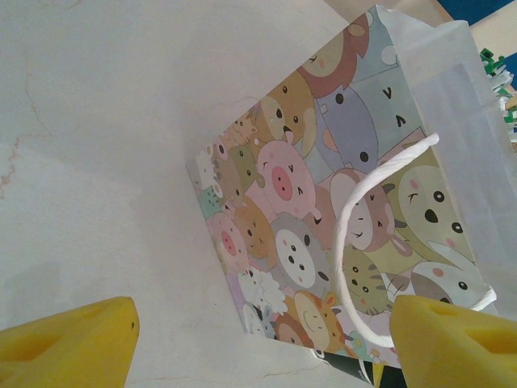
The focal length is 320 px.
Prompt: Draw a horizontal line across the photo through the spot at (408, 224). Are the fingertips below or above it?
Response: below

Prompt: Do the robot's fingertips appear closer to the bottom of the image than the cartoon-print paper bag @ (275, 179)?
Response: yes

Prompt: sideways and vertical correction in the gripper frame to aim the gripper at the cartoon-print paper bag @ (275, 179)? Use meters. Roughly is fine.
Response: 0.01 m to the right, 0.03 m down

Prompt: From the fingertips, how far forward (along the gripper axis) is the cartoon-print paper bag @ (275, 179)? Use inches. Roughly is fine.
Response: 6 in

